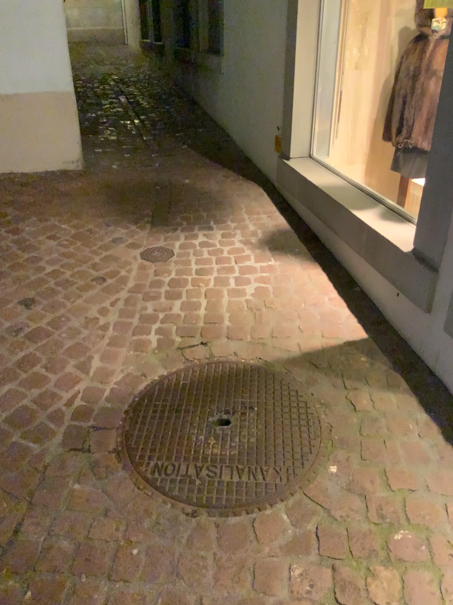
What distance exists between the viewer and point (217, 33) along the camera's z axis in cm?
487

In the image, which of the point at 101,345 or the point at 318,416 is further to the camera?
the point at 101,345

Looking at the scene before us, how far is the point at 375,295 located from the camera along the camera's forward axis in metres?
2.36

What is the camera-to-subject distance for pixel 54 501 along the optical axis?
4.95 feet

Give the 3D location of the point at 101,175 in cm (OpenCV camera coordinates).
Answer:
(-96, -94, 388)

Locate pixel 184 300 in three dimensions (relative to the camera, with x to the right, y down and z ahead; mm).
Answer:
(-203, 21, 2455)

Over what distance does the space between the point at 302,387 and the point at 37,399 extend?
0.99 metres

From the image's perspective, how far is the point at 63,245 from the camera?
287 cm

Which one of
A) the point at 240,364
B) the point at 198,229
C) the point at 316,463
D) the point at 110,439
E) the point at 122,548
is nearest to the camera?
the point at 122,548

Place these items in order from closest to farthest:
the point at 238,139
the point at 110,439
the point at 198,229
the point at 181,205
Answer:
the point at 110,439 < the point at 198,229 < the point at 181,205 < the point at 238,139

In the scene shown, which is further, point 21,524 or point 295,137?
point 295,137

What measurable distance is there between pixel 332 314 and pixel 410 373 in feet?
1.58

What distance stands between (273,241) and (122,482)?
5.86 ft

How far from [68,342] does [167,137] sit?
3232mm

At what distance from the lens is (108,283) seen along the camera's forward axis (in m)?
2.57

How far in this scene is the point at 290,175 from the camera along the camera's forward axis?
3.23 metres

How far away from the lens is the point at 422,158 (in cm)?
297

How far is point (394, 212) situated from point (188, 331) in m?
1.11

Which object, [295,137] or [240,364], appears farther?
[295,137]

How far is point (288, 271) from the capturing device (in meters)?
2.67

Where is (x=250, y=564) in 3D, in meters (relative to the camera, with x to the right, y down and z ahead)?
(0.07, 0.72, 1.34)

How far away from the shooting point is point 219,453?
5.46ft

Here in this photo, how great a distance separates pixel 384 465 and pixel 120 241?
1.97 meters
